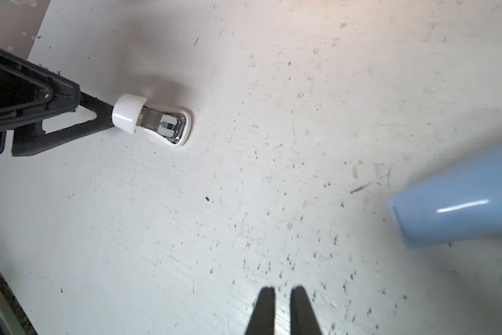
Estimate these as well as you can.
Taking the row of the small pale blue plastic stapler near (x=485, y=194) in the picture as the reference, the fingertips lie below it.
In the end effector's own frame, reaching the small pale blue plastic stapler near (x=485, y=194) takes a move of 3 in to the right, 1 in up and 1 in forward.
